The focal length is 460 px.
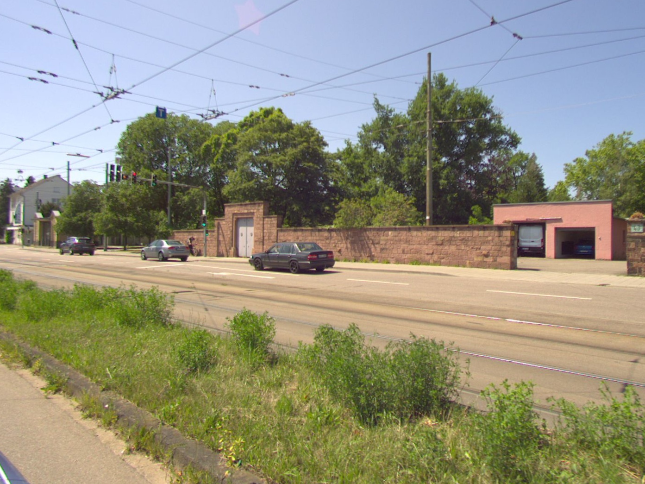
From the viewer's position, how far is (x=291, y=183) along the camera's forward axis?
41.1 metres

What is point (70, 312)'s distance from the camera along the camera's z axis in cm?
838

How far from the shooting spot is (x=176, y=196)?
49.8 m

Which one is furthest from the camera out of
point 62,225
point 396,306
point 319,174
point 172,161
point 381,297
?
point 62,225

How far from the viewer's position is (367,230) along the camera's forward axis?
25350mm

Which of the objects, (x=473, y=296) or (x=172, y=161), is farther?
(x=172, y=161)

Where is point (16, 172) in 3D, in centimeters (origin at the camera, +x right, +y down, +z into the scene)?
(-3262, -732, 5231)

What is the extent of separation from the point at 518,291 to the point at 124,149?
4394cm

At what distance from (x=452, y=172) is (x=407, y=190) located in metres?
5.54

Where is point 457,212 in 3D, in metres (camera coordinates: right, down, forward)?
(11.60, -2.48, 38.80)

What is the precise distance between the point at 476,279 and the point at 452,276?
1.24 metres

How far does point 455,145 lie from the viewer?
4005 centimetres

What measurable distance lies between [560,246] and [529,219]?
10.9 ft

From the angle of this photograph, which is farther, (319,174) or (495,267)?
(319,174)

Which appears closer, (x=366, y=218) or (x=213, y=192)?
(x=366, y=218)

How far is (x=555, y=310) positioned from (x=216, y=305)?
7.87 m

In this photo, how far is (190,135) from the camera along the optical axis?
151 feet

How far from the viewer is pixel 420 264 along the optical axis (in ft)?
74.8

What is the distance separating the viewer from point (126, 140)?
4976 cm

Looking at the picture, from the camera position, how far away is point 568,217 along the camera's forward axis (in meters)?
31.9

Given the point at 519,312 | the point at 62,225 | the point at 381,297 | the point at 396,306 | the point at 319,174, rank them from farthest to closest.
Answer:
1. the point at 62,225
2. the point at 319,174
3. the point at 381,297
4. the point at 396,306
5. the point at 519,312

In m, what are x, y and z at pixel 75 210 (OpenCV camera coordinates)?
(-33.43, -4.13, 65.89)

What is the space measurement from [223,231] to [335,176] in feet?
33.5
